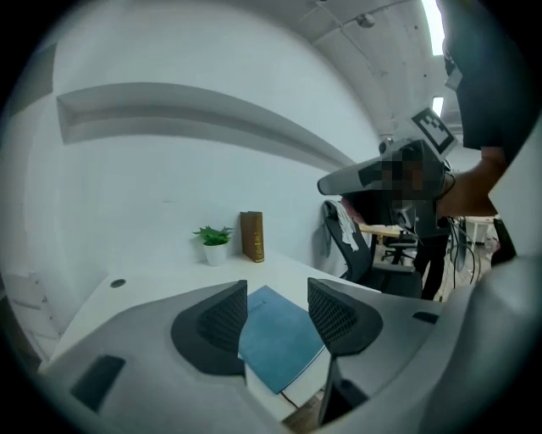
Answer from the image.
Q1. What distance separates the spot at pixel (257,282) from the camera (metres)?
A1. ~0.391 metres.

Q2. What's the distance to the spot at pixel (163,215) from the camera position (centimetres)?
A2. ~42.0 centimetres.

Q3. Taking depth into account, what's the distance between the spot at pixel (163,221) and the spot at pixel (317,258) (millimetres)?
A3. ~1133 millimetres.

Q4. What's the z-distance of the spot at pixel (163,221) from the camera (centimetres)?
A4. ~41.9 centimetres.

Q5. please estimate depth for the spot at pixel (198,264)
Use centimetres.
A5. ~49.1 centimetres.

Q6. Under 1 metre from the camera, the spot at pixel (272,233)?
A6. Yep.

